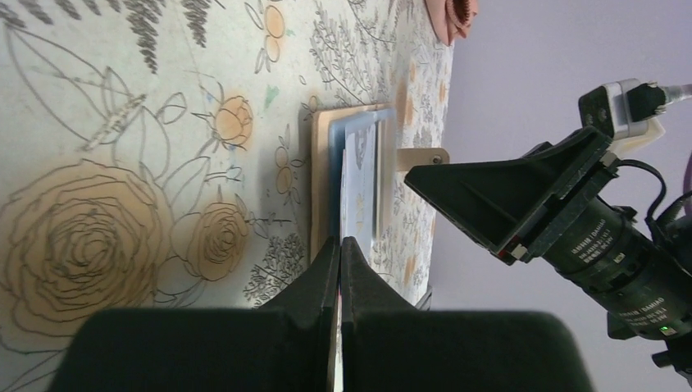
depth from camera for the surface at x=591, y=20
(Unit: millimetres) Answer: Roughly 640 millimetres from the viewpoint.
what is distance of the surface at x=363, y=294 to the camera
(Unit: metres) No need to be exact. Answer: Roughly 0.09 metres.
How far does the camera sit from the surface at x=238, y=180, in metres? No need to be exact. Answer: Maybe 0.12 metres.
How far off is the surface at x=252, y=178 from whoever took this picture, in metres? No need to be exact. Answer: 0.13 metres.
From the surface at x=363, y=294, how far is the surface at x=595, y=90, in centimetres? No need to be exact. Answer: Somewhere around 27 centimetres.
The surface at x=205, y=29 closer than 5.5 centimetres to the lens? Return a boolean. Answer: false
